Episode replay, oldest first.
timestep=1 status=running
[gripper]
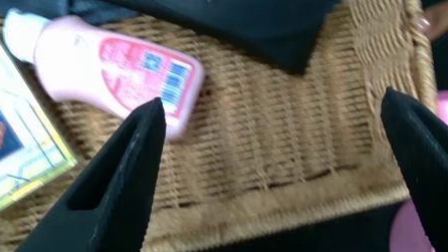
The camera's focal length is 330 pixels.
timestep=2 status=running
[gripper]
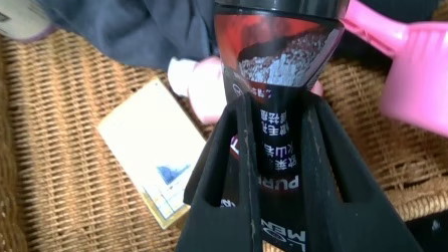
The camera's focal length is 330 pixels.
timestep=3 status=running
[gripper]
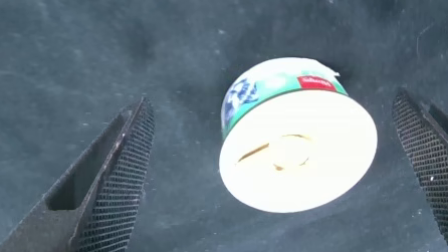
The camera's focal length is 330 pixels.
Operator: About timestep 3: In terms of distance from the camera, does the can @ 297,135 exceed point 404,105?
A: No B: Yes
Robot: B
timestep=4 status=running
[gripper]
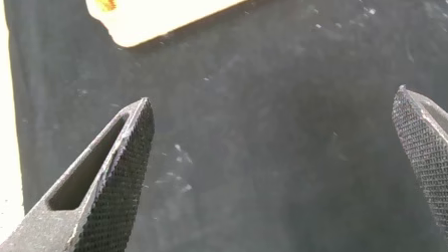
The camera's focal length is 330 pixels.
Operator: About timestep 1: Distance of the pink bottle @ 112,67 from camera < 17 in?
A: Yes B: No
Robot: A
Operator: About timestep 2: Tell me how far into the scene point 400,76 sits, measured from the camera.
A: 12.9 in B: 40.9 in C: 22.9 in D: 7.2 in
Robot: D
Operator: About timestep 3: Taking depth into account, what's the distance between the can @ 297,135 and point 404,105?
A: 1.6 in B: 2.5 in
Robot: A
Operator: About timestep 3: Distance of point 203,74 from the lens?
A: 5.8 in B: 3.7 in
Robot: A
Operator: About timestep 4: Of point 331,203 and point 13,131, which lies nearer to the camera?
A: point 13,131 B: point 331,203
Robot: B
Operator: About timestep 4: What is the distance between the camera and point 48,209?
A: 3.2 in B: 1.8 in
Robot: A
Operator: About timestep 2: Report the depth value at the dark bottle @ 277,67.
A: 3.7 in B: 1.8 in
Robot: A
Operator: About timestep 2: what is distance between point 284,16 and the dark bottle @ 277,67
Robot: 0.6 in
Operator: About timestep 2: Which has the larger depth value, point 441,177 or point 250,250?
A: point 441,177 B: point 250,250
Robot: A
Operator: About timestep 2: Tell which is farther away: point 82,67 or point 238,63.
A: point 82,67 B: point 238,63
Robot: A
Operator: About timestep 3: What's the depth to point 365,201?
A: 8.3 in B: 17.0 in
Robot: A
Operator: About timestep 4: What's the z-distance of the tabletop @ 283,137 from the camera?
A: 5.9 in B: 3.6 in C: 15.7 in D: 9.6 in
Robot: C
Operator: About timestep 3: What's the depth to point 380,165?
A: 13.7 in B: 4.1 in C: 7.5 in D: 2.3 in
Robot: C
